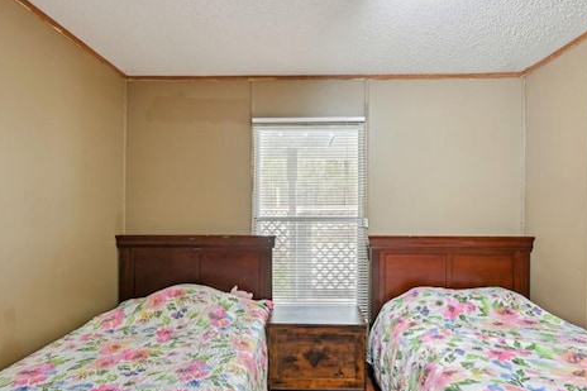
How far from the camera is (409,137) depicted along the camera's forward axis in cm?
290

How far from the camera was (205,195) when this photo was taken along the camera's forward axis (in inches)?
116

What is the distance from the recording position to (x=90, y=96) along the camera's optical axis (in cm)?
248

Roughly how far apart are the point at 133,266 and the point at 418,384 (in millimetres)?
2150

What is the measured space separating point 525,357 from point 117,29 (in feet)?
9.03

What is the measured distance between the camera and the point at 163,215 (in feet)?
9.63

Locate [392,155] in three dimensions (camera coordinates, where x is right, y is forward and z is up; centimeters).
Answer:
(77, 290, 31)

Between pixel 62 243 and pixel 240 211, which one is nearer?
pixel 62 243

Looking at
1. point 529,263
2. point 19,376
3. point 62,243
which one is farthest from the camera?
point 529,263

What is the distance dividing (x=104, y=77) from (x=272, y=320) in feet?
6.68

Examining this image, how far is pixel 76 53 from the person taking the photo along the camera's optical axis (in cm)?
233

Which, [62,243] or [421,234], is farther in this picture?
[421,234]

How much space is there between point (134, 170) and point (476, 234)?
2.67m

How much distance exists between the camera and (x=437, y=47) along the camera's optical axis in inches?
93.8

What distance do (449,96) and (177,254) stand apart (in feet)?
7.89

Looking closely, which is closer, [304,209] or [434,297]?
[434,297]

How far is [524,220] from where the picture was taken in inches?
111

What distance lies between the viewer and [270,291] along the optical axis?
2.84 m

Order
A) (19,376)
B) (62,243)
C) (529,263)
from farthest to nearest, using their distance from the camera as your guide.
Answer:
(529,263) > (62,243) > (19,376)

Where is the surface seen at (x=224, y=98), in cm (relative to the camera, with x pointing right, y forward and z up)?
(-54, 297, 76)

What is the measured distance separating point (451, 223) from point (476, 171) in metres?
0.44

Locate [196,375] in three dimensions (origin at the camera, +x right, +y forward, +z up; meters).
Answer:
(-0.41, 1.58, -0.76)

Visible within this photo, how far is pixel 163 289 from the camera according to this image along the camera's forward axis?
278 cm
